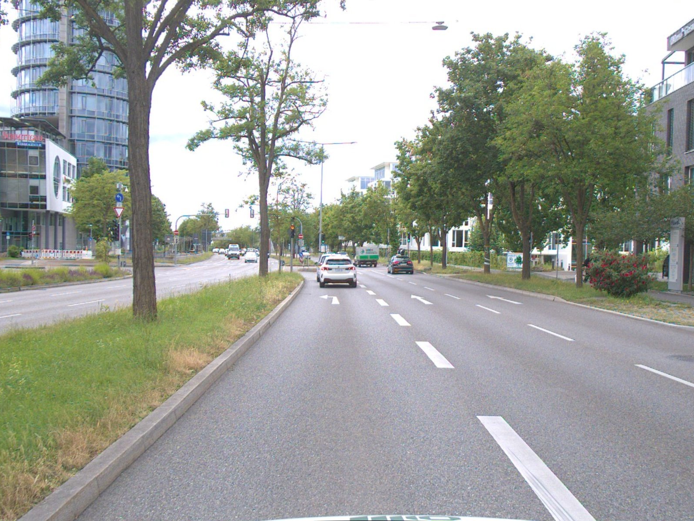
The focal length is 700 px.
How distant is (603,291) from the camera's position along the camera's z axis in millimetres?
25204

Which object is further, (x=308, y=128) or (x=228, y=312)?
(x=308, y=128)

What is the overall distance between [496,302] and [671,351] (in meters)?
11.7

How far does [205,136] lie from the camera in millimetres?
34207

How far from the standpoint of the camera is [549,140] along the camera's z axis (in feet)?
84.1

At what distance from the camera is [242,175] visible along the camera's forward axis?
34.0 meters

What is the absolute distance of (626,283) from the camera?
2312cm

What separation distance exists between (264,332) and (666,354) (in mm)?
7208

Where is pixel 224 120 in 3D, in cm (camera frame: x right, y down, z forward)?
(-611, -665, 3518)

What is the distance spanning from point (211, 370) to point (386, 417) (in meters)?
2.89

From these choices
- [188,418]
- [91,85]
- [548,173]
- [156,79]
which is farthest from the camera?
[548,173]

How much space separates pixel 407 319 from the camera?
17506 millimetres

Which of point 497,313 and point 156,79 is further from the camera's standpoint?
point 497,313

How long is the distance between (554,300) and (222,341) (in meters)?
15.7

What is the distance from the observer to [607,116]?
85.3ft

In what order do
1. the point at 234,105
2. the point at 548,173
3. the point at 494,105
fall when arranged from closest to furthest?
1. the point at 548,173
2. the point at 494,105
3. the point at 234,105

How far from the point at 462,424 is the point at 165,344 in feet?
15.4

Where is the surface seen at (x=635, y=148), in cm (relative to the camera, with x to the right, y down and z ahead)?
(1015, -374, 2429)

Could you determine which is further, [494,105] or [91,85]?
[494,105]

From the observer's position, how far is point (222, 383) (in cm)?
838

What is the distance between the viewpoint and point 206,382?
7.84m

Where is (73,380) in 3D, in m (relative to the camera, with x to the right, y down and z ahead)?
(-2.84, 1.19, 7.36)

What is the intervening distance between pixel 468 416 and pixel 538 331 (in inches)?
336
